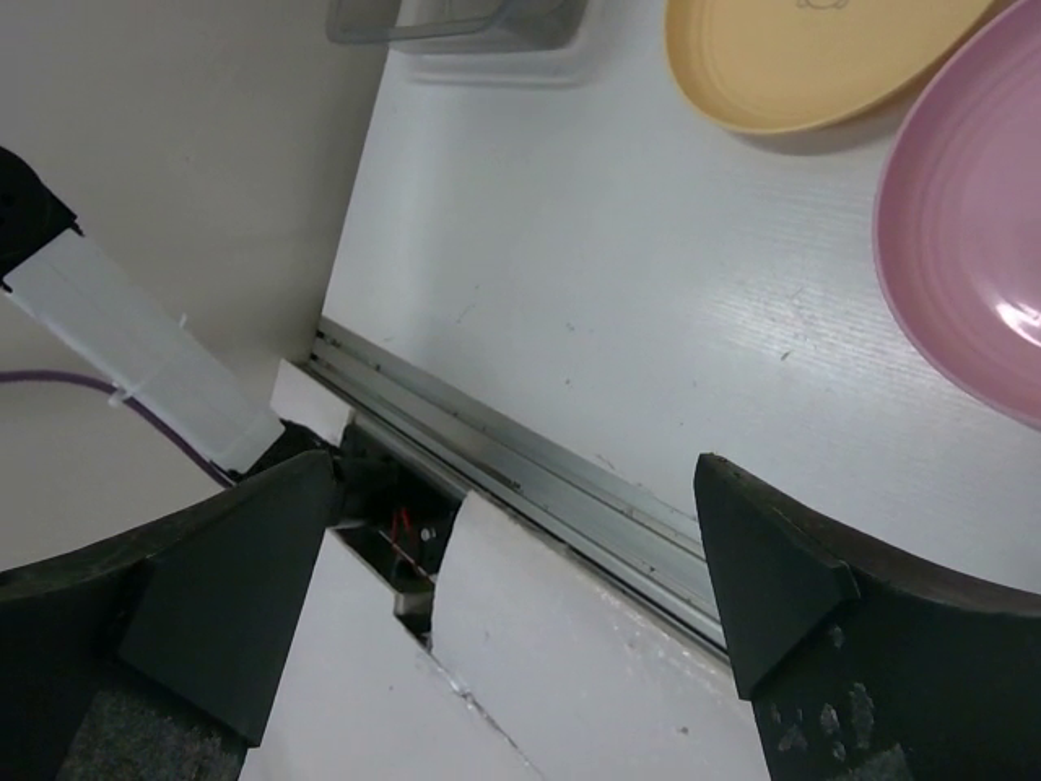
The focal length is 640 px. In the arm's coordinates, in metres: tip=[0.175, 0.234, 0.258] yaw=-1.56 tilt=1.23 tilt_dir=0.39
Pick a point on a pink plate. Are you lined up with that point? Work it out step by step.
Pink plate: at (960, 194)
Where the gripper would land if lowered straight down: (877, 491)
Offset right in the picture ≈ 0.051 m
Offset up in the picture ≈ 0.134 m
Picture right, in the arm's axes = (cos(yaw), sin(yaw)) = (cos(-1.56), sin(-1.56)) = (0.011, -1.000)
Picture up, in the arm's axes = (-sin(yaw), cos(yaw)) = (1.000, 0.011)
Move = offset right · picture right + offset up · picture up = 0.051 · (0.011, -1.000) + 0.134 · (1.000, 0.011) = (0.135, -0.050) m
New position = tip + move = (0.175, 0.234) + (0.135, -0.050) = (0.310, 0.184) m
Length of the move = √(0.135² + (-0.050)²) = 0.144 m
Lined up (within 0.02 m)? 0.144 ≥ 0.02, so no
